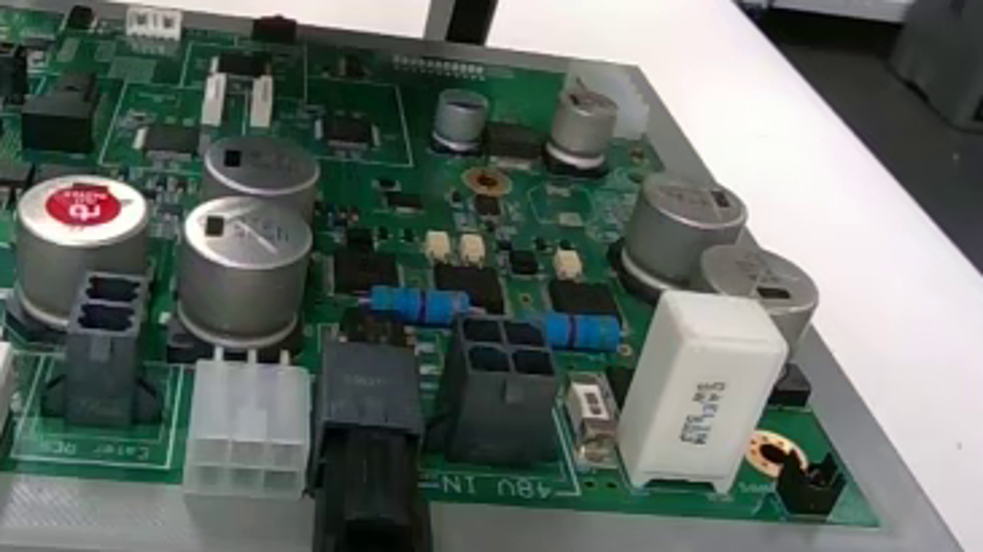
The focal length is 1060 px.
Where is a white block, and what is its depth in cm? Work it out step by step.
Location: (698, 386)
Opposite edges: (670, 477), (733, 300)
Size in the image = √((733 − 670)² + (477 − 300)²) = 188 px
Real size ≈ 2.4 cm
Depth = focal length × real size / size in the image = 1060 × 2.4 / 188 = 13.5 cm
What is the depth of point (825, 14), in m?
2.814
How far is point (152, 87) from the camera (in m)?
0.218
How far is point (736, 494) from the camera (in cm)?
13.7
